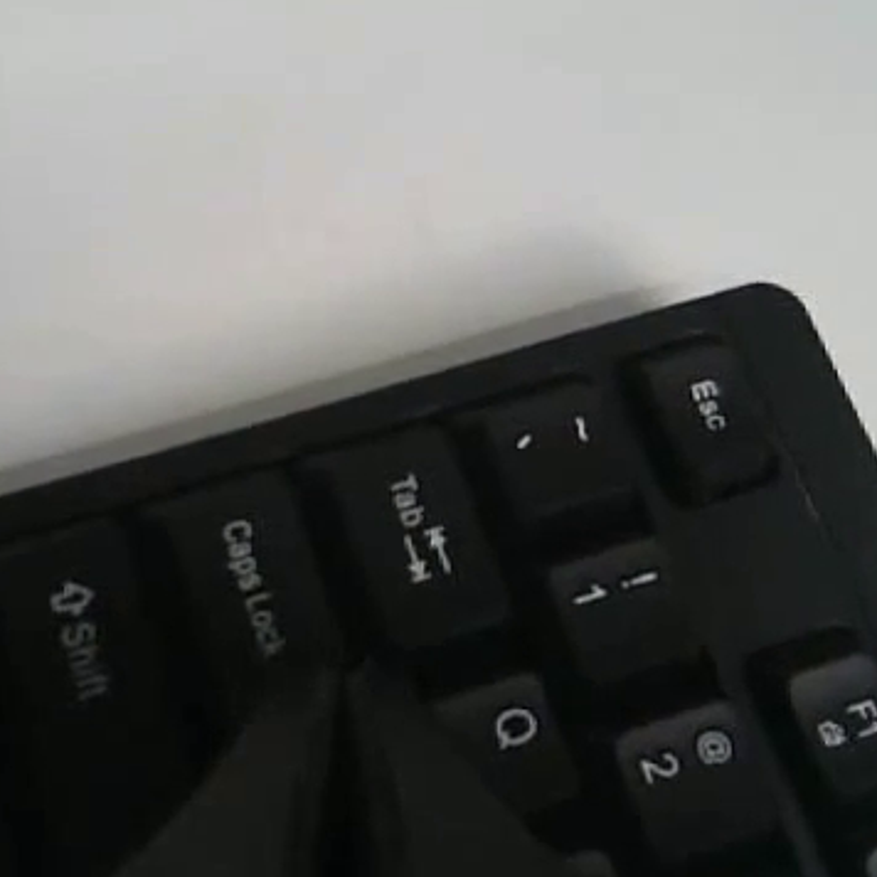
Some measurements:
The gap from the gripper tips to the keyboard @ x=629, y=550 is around 4 centimetres.
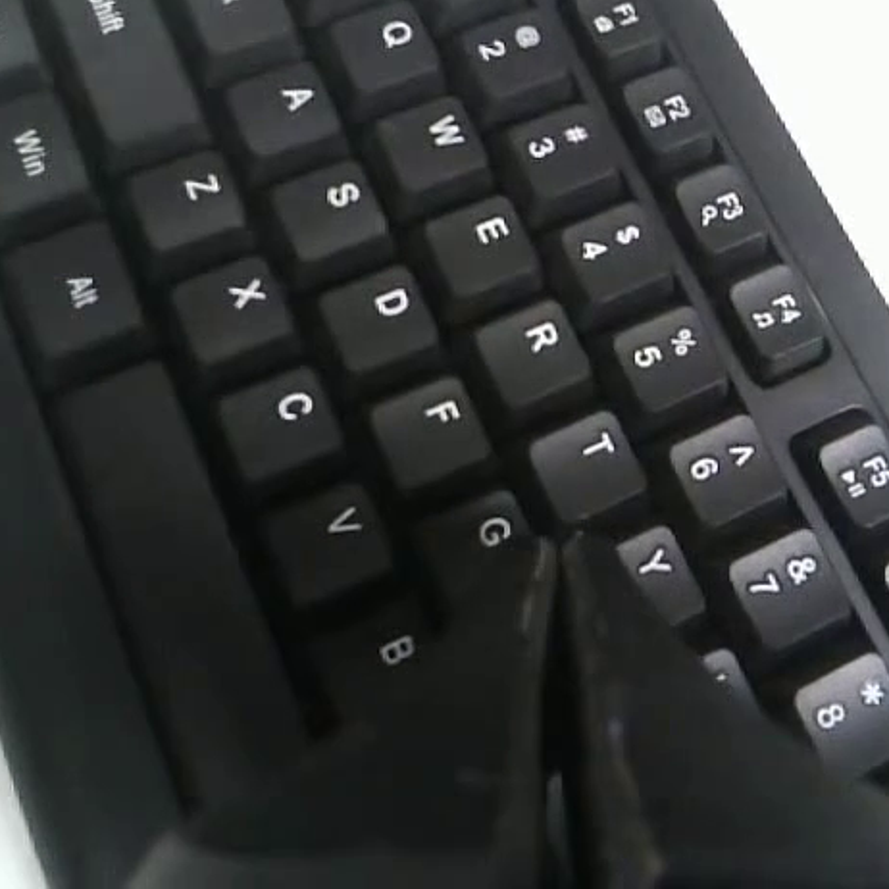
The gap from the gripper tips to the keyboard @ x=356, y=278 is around 6 centimetres.
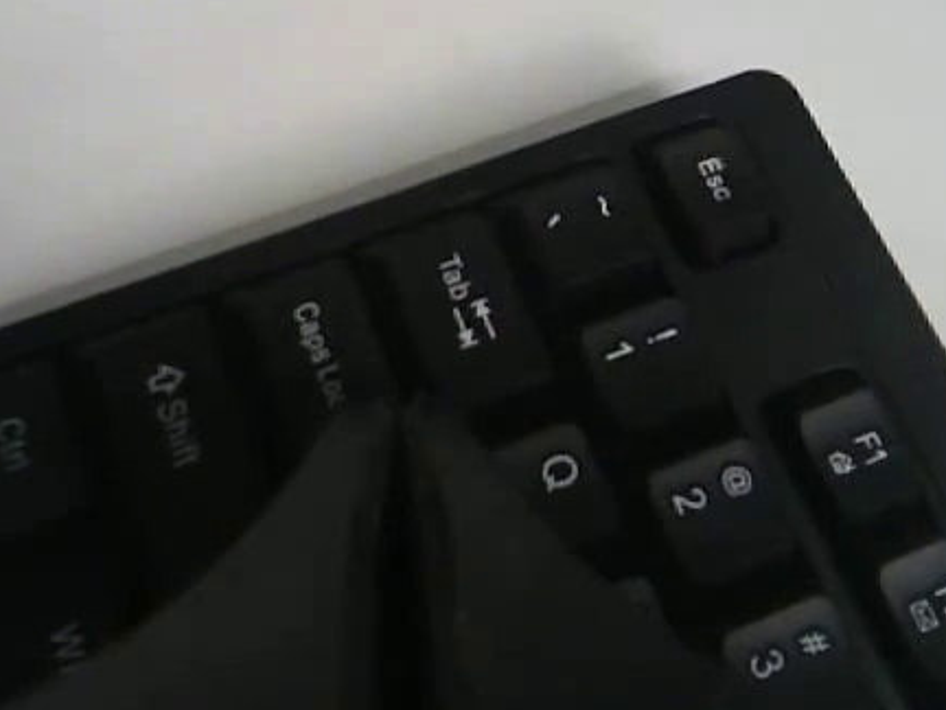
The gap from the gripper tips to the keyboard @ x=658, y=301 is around 4 centimetres.
